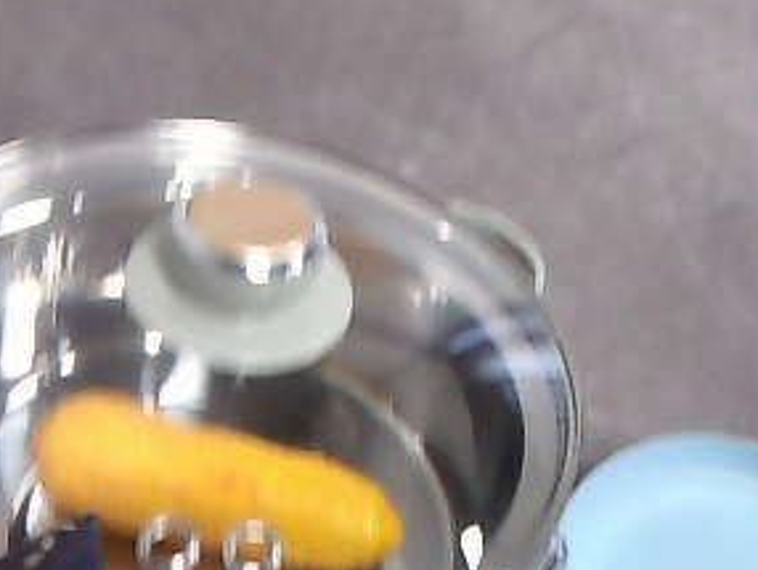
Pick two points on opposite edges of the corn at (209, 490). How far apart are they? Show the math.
Real size ≈ 13.1 cm
Opposite edges: (36, 438), (397, 547)
Apparent size = √((397 − 36)² + (547 − 438)²) = 377 px
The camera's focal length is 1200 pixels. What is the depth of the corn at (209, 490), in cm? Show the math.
Distance from the camera = focal length × real size ÷ apparent size = 1200 × 13.1 ÷ 377 = 41.7 cm
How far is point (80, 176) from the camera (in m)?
0.445
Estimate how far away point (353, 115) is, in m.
0.768
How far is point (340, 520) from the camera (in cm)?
42.5
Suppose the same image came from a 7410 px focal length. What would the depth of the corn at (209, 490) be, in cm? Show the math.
Distance from the camera = focal length × real size ÷ apparent size = 7410 × 13.1 ÷ 377 = 257.5 cm
